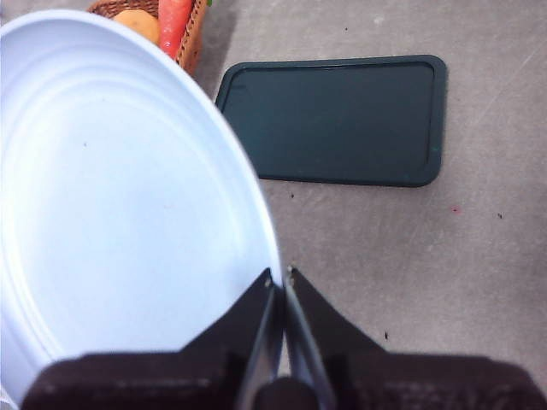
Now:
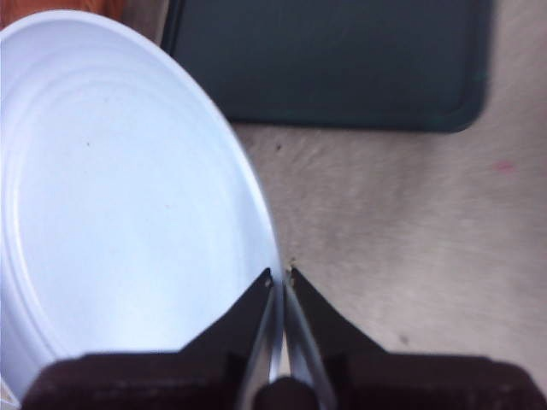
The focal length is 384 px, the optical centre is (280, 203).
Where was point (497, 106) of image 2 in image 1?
[448, 170]
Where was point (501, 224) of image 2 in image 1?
[454, 248]
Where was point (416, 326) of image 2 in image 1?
[395, 325]
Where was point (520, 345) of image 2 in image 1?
[474, 337]
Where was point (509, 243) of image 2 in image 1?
[461, 262]
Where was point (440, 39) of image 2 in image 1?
[407, 127]
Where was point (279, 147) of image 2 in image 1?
[292, 195]
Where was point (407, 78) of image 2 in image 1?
[385, 151]
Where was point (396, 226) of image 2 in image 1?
[379, 251]
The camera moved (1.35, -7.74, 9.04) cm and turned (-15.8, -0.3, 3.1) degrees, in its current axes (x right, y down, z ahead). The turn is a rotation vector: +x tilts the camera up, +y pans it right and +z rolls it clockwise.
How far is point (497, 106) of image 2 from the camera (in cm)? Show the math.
Match in image 1: (448, 170)
Lens distortion: small
Corrected for the turn = (448, 170) rotated by (15.8, 0.3, -3.1) degrees = (457, 48)
Shift in y = 48 - 106 = -58 px
Pixels from centre = 48 - 203 = -155 px
Depth = (focal length · move down - pixels from centre · move ahead) / shift = (384 · (-7.74) - (-155) · 9.04) / (-58) = (-2972.16 - (-1401.2)) / (-58) = -1570.96 / (-58) = 27.1 cm
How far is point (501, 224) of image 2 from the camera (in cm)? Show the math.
Match in image 1: (454, 248)
Lens distortion: small
Corrected for the turn = (454, 248) rotated by (15.8, 0.3, -3.1) degrees = (457, 132)
Shift in y = 132 - 224 = -92 px
Pixels from centre = 132 - 203 = -71 px
Depth = (focal length · move down - pixels from centre · move ahead) / shift = (384 · (-7.74) - (-71) · 9.04) / (-92) = (-2972.16 - (-641.84)) / (-92) = -2330.32 / (-92) = 25.3 cm
